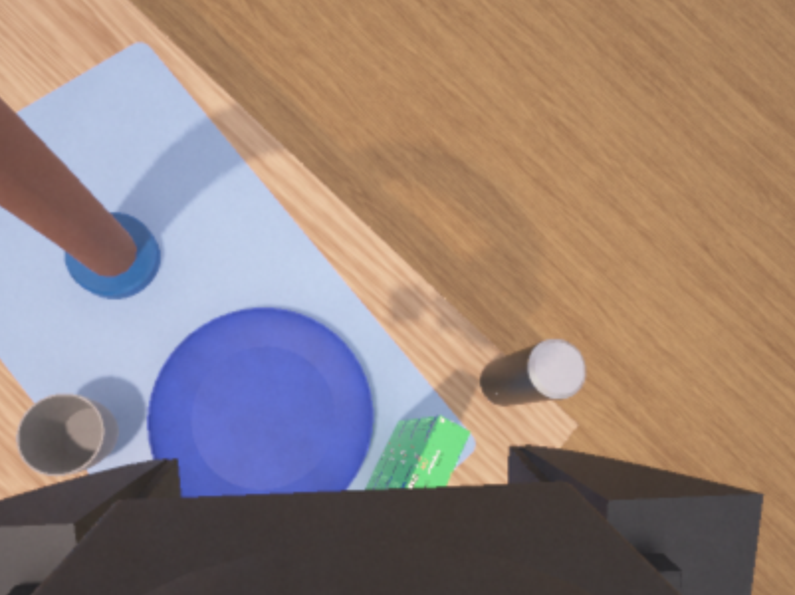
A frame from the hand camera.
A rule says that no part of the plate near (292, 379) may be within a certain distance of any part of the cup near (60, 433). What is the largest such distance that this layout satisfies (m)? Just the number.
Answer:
0.026
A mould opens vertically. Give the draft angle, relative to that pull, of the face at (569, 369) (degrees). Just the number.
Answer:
90
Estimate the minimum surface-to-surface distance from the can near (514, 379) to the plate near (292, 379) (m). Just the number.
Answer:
0.124
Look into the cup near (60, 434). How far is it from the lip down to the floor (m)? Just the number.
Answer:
0.063
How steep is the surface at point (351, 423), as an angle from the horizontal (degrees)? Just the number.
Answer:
22
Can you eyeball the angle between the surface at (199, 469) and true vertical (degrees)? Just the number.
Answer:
74
